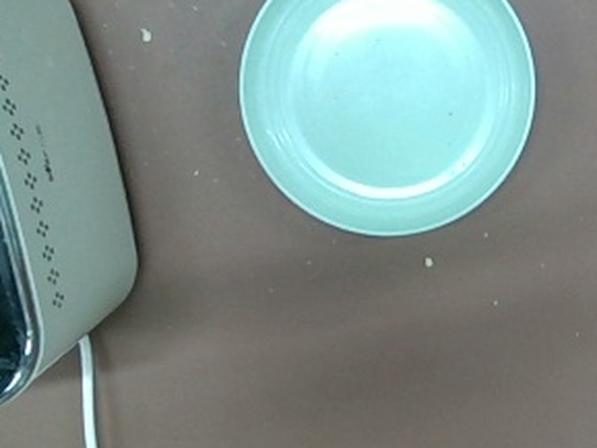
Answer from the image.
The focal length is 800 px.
1. Which is closer to where the photo was taken from, the spot at (42, 269) or the spot at (308, 139)?
Of the spot at (42, 269) and the spot at (308, 139), the one in front from the camera's view is the spot at (42, 269).
2. Which is closer to where the photo was taken from, the spot at (34, 48) or the spot at (329, 238)?
Of the spot at (34, 48) and the spot at (329, 238), the one in front from the camera's view is the spot at (34, 48).
3. Please report the distance between the lens and the spot at (304, 36). (in cm)
Seen from the camera, the spot at (304, 36) lies at a depth of 54.7 cm.
4. How far does the camera sit from the spot at (306, 32) (cm)?
The camera's distance to the spot at (306, 32) comes out to 54.7 cm.
5. Quick check: how far is the spot at (306, 32) from the spot at (34, 48) (cm)?
Measured point to point, the spot at (306, 32) and the spot at (34, 48) are 17.2 cm apart.
